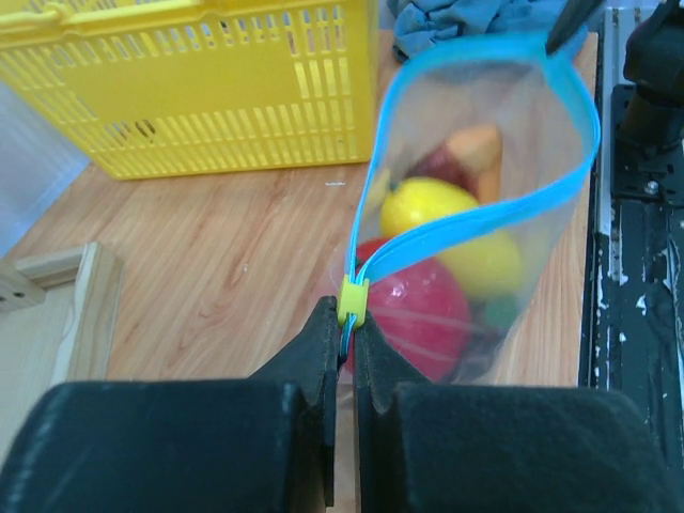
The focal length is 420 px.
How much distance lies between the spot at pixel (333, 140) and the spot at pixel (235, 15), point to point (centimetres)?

17.5 cm.

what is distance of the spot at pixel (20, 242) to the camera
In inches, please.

22.5 in.

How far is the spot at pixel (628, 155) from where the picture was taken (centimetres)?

47.4 cm.

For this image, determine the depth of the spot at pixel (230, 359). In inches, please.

16.5 in.

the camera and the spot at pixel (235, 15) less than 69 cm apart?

Yes.

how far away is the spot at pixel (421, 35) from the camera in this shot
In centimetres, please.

60.6 cm.

